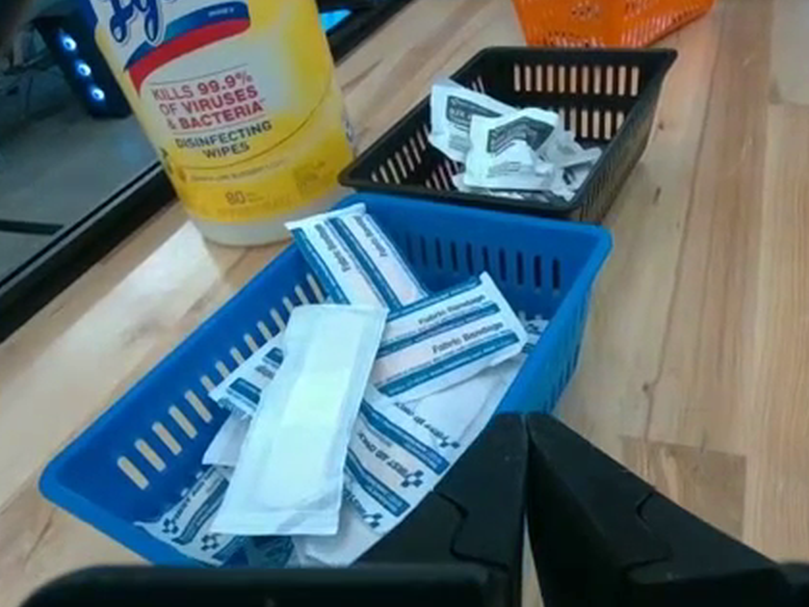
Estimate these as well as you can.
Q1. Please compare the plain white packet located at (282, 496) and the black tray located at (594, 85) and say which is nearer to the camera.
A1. I'd say the plain white packet.

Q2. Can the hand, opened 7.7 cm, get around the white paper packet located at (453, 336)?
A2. yes

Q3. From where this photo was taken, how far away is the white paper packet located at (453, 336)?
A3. The depth is 22.4 cm.

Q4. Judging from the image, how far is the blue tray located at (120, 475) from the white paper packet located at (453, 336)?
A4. About 11.8 cm apart.

